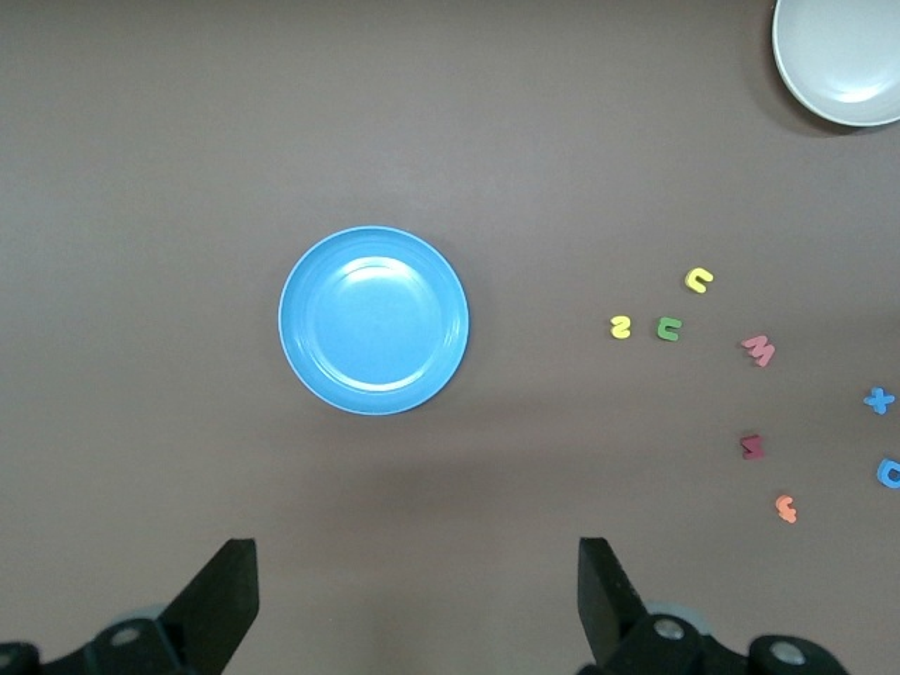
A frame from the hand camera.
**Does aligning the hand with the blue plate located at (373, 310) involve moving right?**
no

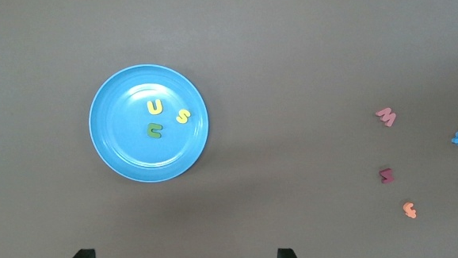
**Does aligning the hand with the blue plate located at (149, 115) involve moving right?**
no

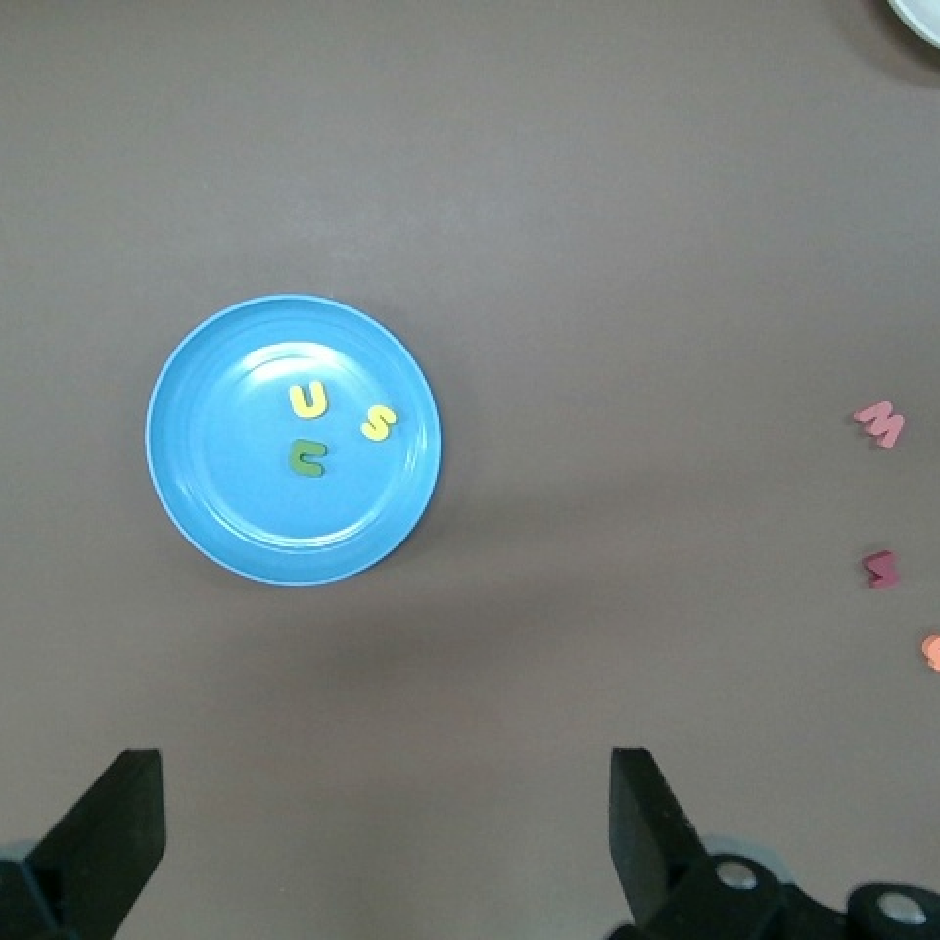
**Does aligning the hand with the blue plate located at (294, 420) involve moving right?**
no

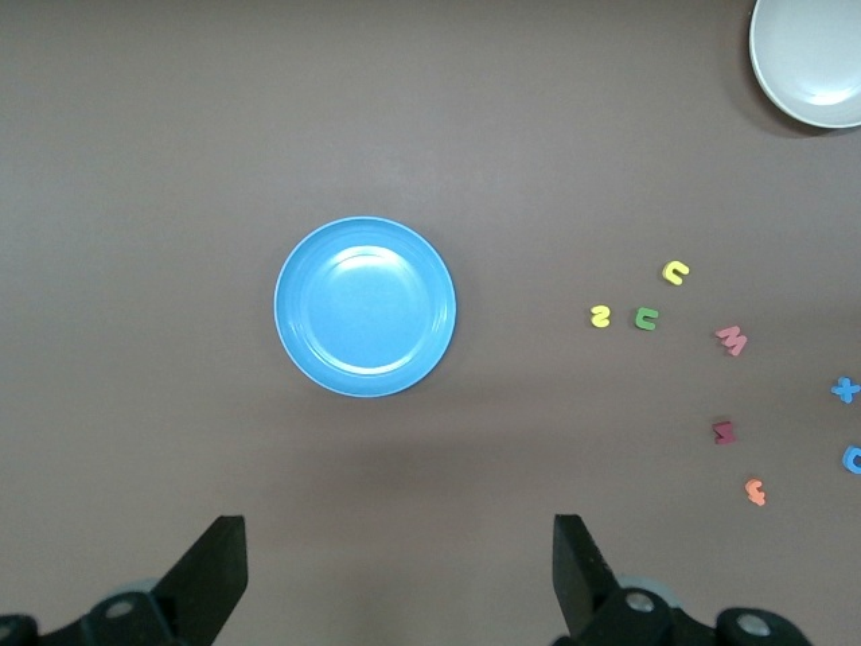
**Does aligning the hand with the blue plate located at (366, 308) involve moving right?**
no

